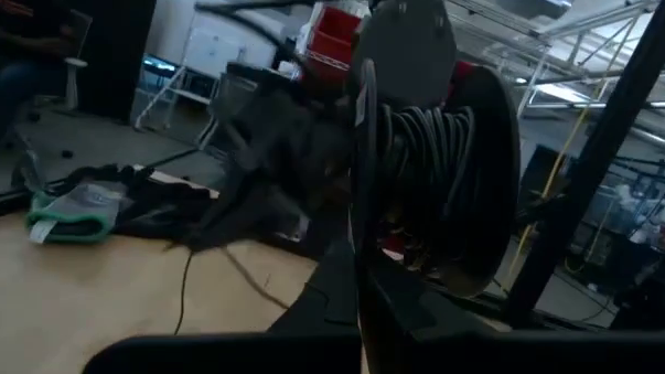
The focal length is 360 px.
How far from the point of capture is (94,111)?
3872mm

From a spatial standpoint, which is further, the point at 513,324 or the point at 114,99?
the point at 114,99

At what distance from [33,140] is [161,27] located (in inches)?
91.15

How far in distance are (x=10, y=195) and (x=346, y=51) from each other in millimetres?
1518

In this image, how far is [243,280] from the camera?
1.438 feet

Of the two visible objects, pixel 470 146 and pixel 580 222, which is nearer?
pixel 470 146

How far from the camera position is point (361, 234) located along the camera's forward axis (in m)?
0.10

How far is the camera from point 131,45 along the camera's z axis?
3955 mm

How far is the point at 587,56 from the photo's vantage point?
3.69 m

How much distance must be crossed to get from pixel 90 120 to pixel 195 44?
1525mm

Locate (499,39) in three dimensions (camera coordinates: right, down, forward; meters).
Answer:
(1.750, -1.554, 3.781)

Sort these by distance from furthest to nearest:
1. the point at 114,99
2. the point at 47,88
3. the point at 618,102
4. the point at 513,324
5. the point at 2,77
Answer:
the point at 114,99 > the point at 47,88 > the point at 2,77 > the point at 513,324 > the point at 618,102

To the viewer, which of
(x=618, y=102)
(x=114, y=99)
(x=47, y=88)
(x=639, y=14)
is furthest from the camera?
(x=114, y=99)

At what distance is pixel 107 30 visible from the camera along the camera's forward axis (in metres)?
3.69

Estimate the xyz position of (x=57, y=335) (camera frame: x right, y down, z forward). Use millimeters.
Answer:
(-208, 113, 262)

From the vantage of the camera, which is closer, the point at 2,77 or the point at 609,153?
the point at 609,153

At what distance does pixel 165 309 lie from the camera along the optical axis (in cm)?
33.6

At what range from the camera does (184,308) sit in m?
0.35

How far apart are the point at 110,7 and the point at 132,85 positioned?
32.77 inches

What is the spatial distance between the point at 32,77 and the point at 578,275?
6088mm

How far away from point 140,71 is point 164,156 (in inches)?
55.86

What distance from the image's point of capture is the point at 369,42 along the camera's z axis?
0.689ft

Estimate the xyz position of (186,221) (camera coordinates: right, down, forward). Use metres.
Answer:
(-0.208, 0.049, 0.505)
